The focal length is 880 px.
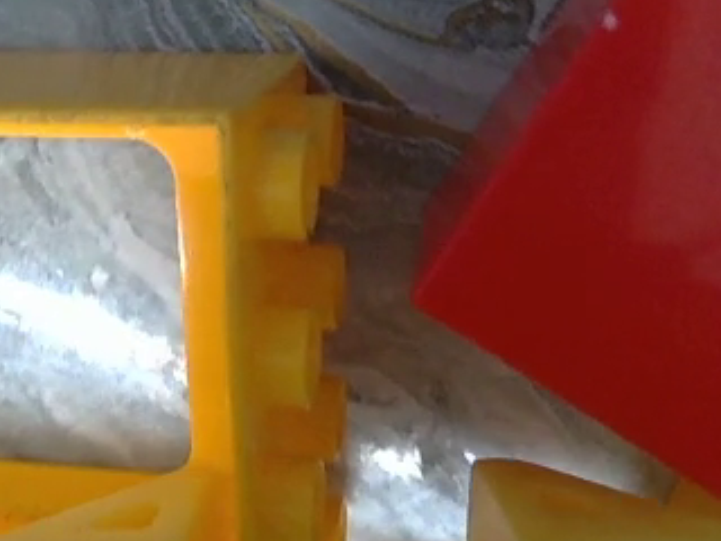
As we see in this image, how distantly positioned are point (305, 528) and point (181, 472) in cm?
1.5

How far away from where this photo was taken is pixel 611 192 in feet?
0.221

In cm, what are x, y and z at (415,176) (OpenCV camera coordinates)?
(0.6, -1.1, 10.1)

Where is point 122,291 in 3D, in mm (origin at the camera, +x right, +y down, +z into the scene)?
(-30, 3, 110)

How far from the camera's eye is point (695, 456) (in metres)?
0.074

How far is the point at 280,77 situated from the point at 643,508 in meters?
0.051

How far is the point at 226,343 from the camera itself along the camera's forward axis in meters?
0.075

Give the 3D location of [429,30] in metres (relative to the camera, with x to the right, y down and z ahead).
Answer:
(0.008, -0.027, 0.096)

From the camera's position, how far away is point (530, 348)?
0.072 meters

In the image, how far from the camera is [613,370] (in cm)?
7.2

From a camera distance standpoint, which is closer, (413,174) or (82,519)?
(82,519)

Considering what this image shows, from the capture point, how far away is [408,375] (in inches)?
4.28

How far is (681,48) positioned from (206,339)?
0.044 meters

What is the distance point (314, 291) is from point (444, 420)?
35mm

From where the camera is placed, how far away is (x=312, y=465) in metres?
0.086

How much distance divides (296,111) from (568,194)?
27mm

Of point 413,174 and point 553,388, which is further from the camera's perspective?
point 413,174

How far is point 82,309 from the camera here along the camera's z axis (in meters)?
0.111

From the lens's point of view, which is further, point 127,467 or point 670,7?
point 127,467

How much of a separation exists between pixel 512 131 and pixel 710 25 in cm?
1.7

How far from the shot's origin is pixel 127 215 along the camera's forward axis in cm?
10.6

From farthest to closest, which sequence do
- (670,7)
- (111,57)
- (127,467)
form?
(127,467) > (111,57) > (670,7)

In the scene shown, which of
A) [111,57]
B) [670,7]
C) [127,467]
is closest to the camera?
[670,7]
